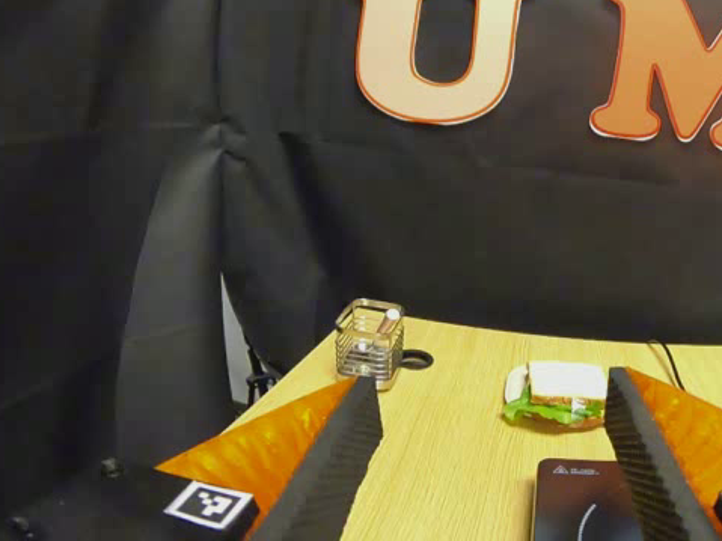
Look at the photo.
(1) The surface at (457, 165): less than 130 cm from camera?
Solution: yes
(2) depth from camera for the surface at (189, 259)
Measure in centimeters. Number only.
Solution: 89.6
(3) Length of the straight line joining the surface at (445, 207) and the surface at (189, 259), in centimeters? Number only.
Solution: 49.9
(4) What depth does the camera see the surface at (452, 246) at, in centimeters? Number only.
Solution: 83.4
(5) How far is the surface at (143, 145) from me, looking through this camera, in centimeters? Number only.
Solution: 78.5
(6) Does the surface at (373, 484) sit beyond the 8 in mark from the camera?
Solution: yes
